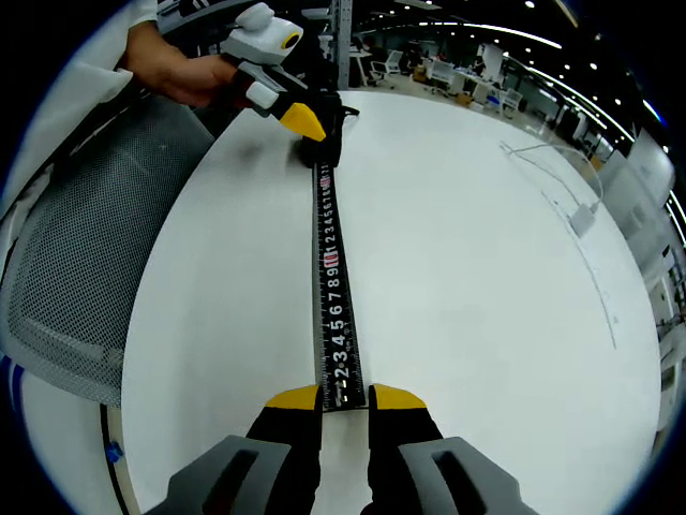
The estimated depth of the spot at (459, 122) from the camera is 34.2 cm.
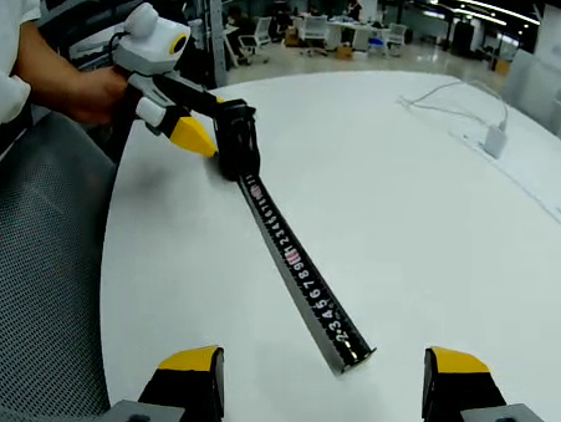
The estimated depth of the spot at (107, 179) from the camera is 36.8 cm.
